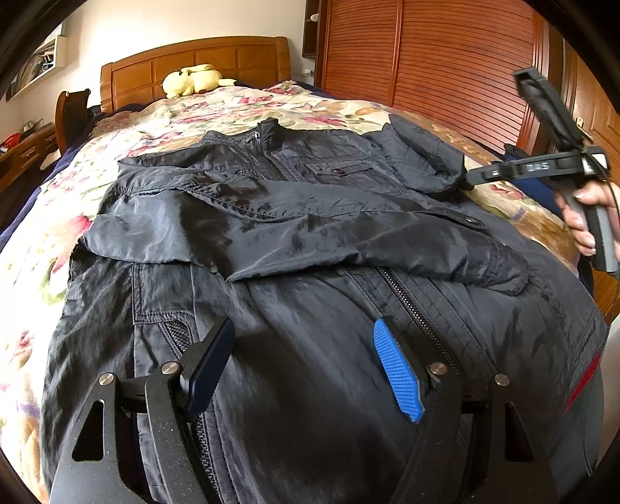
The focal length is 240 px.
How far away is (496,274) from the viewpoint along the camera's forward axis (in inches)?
5.56

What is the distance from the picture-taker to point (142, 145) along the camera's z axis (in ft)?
1.578

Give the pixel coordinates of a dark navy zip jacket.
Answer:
[295,217]

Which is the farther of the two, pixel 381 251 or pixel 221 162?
pixel 221 162

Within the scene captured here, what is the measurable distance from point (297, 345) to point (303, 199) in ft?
0.538

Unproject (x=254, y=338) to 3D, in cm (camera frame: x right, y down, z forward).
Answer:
(-2.7, 4.1, 12.2)

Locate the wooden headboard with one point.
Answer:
(194, 62)

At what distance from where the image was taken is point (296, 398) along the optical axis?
9.7 centimetres

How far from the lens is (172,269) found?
0.166m

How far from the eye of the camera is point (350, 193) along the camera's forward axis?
0.248 metres

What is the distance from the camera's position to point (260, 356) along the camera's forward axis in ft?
0.374

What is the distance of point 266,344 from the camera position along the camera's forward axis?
0.120 meters

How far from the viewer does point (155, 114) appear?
0.879 meters

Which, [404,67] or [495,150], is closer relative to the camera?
[495,150]

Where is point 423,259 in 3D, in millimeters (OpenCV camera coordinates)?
(82, -2, 151)

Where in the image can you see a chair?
(72, 113)

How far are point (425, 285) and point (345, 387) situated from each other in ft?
0.309

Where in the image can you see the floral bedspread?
[240,105]

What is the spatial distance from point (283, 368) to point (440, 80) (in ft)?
3.554

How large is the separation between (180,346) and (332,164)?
32.2cm

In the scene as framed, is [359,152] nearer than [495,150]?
Yes
